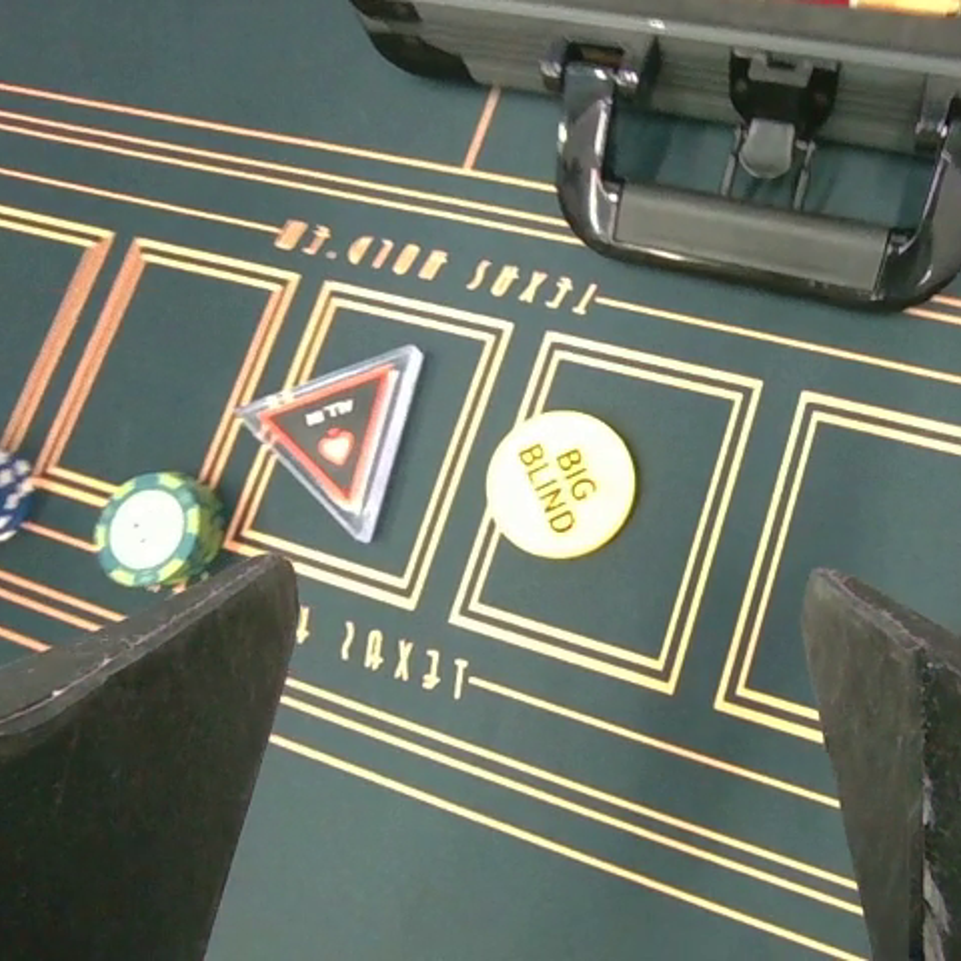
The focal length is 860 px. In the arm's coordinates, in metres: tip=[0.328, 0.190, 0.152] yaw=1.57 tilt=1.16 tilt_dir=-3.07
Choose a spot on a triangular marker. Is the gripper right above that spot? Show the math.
Triangular marker: at (331, 421)
Spot straight below the gripper: (637, 645)
Gap right in the image ≈ -0.106 m
Gap up in the image ≈ 0.079 m
Image right, in the arm's axes = (cos(yaw), sin(yaw)) = (cos(1.57), sin(1.57)) = (0.001, 1.000)
Image up, in the arm's axes = (-sin(yaw), cos(yaw)) = (-1.000, 0.001)
Move = gap right × image right + gap up × image up = -0.106 × (0.001, 1.000) + 0.079 × (-1.000, 0.001) = (-0.079, -0.106) m
New position = tip + move = (0.328, 0.190) + (-0.079, -0.106) = (0.249, 0.084) m
Length of the move = √((-0.079)² + (-0.106)²) = 0.132 m
Lined up (within 0.02 m)? 0.132 ≥ 0.02, so no
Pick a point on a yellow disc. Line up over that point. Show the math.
Yellow disc: at (561, 469)
Spot straight below the gripper: (637, 645)
Gap right in the image ≈ -0.024 m
Gap up in the image ≈ 0.059 m
Image right, in the arm's axes = (cos(yaw), sin(yaw)) = (cos(1.57), sin(1.57)) = (0.001, 1.000)
Image up, in the arm's axes = (-sin(yaw), cos(yaw)) = (-1.000, 0.001)
Move = gap right × image right + gap up × image up = -0.024 × (0.001, 1.000) + 0.059 × (-1.000, 0.001) = (-0.059, -0.024) m
New position = tip + move = (0.328, 0.190) + (-0.059, -0.024) = (0.269, 0.166) m
Length of the move = √((-0.059)² + (-0.024)²) = 0.064 m
Lined up before moving (within 0.02 m)? 0.064 ≥ 0.02, so no
